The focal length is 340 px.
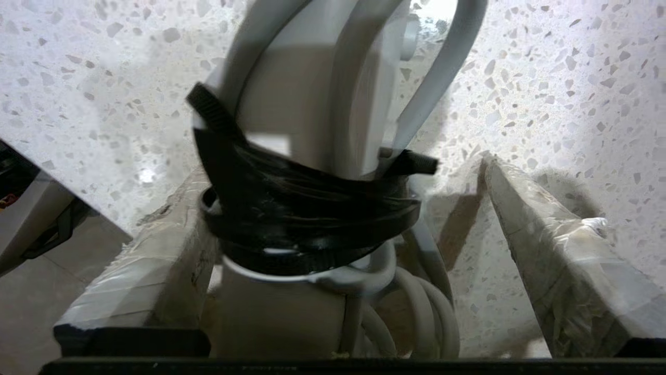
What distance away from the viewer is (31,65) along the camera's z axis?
10.7cm

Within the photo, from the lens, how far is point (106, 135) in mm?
116

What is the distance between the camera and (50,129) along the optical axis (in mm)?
114

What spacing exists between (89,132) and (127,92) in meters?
0.02

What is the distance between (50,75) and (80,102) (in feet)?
0.04

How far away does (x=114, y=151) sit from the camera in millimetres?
119

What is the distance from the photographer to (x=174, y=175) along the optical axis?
0.12 m

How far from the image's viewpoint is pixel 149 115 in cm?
11.6

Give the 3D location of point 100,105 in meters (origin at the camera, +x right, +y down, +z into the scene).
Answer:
(-0.080, -0.029, 0.113)

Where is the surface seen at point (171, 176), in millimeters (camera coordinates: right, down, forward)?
(-61, -5, 123)

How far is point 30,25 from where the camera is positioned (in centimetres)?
10.3

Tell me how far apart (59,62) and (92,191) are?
0.144ft

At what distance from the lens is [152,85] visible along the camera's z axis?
0.368 ft

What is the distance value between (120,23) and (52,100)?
0.04 metres

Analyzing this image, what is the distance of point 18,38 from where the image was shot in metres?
0.10

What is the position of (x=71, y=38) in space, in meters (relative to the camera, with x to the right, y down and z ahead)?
(-0.085, -0.049, 0.105)
